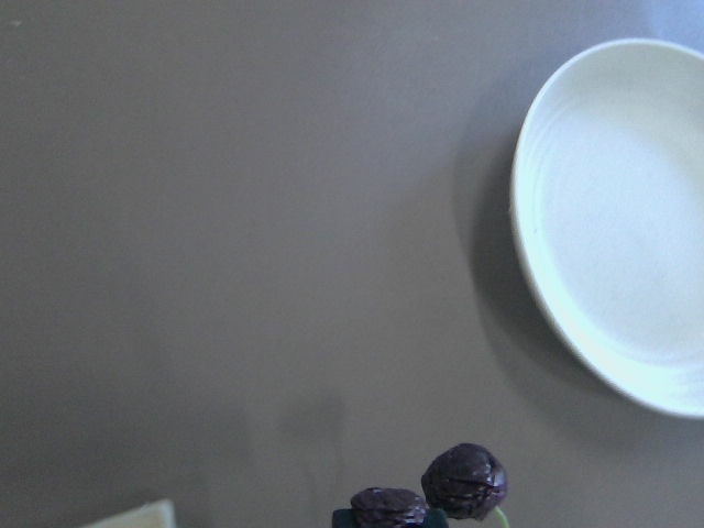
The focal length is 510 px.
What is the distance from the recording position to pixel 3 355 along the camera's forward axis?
214 millimetres

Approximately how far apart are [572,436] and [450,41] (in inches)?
8.99

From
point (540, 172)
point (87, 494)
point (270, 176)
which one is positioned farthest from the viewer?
point (540, 172)

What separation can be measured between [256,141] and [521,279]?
6.19 inches

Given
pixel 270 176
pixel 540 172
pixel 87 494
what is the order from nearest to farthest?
1. pixel 87 494
2. pixel 270 176
3. pixel 540 172

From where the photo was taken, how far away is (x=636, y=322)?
28.2cm

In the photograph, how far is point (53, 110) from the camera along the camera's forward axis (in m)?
0.238

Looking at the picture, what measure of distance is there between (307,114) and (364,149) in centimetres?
3.5

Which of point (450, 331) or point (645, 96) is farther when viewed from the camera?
point (645, 96)

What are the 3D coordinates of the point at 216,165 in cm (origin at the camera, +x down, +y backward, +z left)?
(-5.0, -25.1, 6.7)

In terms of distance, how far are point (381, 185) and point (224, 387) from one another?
12.7 cm

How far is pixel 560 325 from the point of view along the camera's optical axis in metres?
0.261

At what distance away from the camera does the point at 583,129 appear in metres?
0.297

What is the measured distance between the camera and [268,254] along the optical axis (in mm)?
248

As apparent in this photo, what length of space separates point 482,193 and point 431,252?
0.153ft

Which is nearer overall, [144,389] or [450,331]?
[144,389]

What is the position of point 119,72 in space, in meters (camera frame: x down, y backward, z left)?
(-0.095, -0.249, 0.114)

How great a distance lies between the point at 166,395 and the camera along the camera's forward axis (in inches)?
8.86

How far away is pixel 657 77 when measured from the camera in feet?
0.972

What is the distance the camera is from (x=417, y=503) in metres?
0.150

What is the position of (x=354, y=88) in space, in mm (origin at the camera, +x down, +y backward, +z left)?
(-97, -277, -1)

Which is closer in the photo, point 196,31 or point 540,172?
point 196,31

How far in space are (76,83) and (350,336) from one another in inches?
7.02
